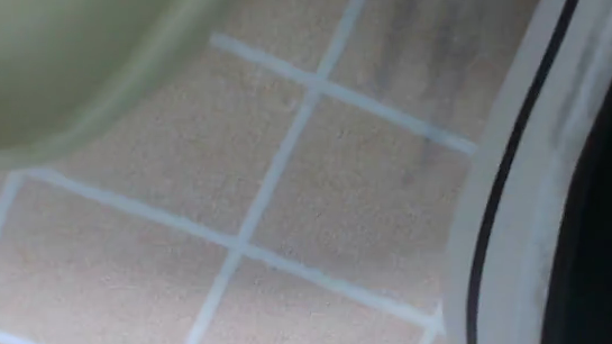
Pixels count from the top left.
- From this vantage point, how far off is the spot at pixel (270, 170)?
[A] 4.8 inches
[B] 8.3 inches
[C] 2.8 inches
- B
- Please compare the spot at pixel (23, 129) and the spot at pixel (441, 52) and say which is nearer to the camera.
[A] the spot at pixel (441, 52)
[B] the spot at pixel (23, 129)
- B
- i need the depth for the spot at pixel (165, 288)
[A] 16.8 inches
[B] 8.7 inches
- B
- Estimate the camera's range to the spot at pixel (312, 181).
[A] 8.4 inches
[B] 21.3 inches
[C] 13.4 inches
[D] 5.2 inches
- A
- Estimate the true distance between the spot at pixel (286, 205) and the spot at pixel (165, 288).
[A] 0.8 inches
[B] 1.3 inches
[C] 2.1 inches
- B
